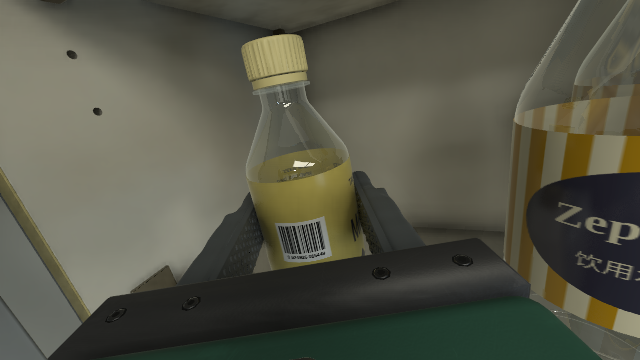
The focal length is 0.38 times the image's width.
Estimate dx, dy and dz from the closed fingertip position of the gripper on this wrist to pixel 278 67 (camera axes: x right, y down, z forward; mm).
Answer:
(-12, -63, -66)

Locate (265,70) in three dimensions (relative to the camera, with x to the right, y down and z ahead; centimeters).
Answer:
(-2.5, -5.1, 11.9)

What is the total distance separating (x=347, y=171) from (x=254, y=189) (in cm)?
4.9

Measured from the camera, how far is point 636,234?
9.2 cm

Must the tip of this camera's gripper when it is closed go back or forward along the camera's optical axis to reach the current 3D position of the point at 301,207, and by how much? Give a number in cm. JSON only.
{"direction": "back", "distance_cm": 6.1}

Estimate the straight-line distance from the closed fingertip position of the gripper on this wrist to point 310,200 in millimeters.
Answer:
62

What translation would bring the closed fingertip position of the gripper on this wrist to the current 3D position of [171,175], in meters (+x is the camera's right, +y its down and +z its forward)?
(-0.108, -0.015, 0.014)

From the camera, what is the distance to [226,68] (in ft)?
0.832

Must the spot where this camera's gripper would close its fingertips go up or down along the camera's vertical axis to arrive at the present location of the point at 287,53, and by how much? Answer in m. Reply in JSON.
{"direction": "up", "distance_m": 0.070}

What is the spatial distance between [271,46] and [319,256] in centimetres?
10.4

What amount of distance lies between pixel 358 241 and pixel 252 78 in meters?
0.104

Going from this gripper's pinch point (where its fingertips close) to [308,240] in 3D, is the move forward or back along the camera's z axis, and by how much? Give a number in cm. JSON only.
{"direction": "back", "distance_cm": 5.5}

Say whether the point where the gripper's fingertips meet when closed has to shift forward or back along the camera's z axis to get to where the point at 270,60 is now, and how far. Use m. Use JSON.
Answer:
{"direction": "back", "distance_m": 0.068}

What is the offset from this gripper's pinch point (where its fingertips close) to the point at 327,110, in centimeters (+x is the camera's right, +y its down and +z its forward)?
(1.9, -11.4, 19.5)

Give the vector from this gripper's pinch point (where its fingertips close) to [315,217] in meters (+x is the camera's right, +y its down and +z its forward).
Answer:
(0.005, 0.007, -0.058)

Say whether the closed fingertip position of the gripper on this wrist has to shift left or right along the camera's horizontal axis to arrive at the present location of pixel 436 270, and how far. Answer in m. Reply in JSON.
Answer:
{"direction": "right", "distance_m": 0.036}

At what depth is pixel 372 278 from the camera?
65 mm

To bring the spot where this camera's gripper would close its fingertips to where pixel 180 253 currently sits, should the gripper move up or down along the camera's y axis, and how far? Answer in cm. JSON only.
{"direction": "down", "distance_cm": 4.8}

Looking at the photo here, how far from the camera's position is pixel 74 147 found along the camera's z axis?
0.481 feet

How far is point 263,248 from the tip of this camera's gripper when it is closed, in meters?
0.147
